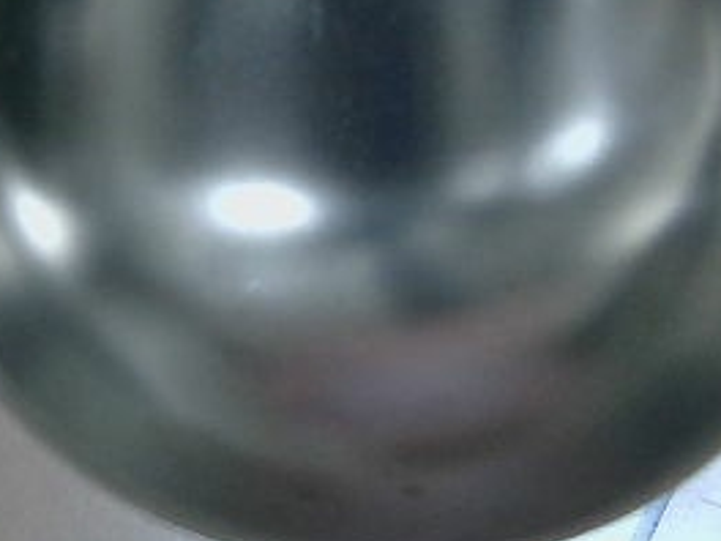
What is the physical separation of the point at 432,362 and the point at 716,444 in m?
0.03

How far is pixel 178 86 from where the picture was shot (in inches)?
4.17

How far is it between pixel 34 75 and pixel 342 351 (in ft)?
0.12

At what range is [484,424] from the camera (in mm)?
115

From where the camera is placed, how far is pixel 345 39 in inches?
4.23

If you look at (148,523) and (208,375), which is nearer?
(208,375)

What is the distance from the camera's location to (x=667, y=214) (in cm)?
11.7

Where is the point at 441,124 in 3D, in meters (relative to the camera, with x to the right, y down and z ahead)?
(0.007, -0.013, 0.109)

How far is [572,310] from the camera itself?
116mm

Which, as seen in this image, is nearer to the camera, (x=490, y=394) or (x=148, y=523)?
(x=490, y=394)

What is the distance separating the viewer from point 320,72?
10.7cm

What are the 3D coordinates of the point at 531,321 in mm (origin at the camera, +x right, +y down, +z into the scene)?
(15, 4, 115)

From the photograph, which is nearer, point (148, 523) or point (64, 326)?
point (64, 326)

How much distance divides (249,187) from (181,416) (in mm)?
21

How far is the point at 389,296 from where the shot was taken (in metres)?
0.11

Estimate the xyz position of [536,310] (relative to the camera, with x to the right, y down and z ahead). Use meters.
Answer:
(0.016, 0.003, 0.115)

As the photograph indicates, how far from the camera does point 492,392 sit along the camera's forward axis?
115mm

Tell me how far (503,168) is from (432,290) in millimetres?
12

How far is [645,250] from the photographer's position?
0.12 m

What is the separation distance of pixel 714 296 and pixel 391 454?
0.03 m
